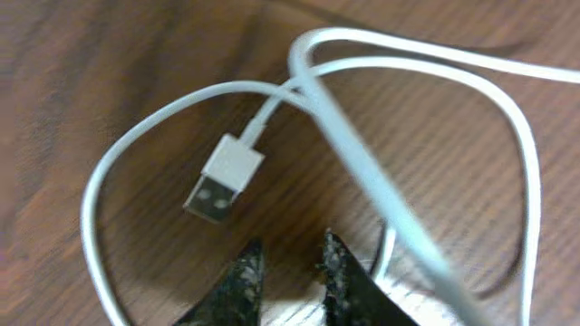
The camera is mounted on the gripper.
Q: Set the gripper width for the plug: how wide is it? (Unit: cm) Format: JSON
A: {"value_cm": 1.3}
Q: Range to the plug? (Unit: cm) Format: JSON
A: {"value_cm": 9.0}
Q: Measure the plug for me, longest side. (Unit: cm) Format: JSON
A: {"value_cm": 2.7}
